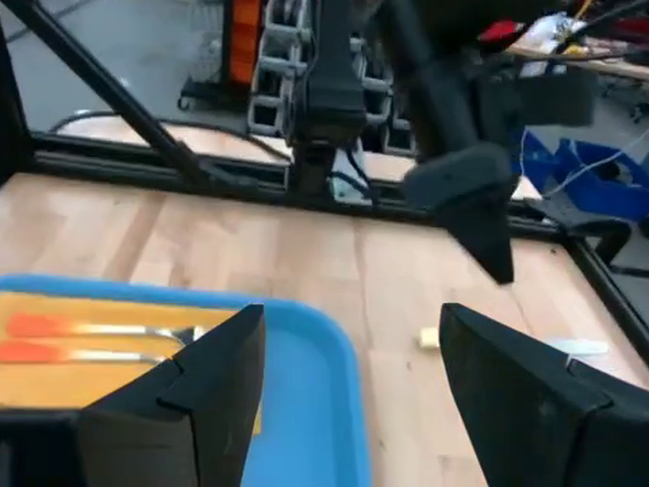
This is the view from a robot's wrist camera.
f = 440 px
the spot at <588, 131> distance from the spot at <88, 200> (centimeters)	365.8
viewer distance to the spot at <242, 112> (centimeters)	249.3
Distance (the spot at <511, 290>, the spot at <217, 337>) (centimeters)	49.8
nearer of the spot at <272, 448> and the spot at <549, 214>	spot at <272, 448>
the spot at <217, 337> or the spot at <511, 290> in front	spot at <217, 337>
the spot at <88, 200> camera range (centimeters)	50.1
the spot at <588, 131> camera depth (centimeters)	328.3
